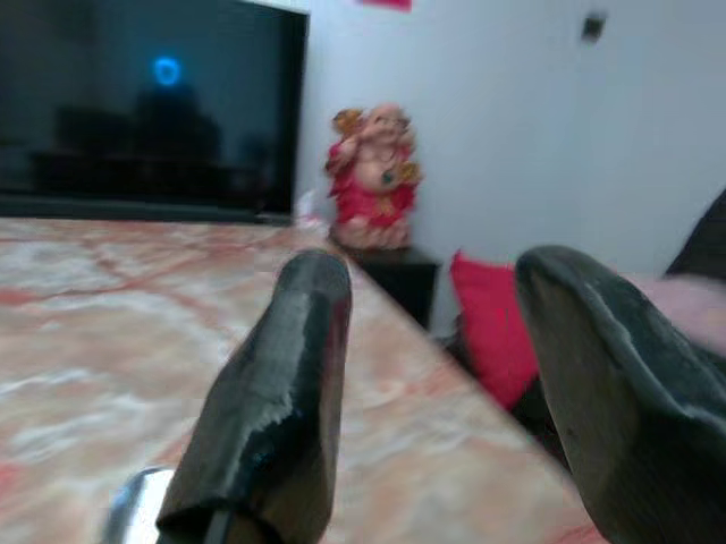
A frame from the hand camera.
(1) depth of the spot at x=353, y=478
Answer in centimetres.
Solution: 27.9 cm.
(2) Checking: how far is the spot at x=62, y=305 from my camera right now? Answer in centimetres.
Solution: 46.7 cm.
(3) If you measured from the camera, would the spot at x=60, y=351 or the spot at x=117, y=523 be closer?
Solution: The spot at x=117, y=523.
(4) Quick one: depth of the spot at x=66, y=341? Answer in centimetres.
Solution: 39.8 cm.
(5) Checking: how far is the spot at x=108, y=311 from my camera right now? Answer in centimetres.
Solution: 46.4 cm.
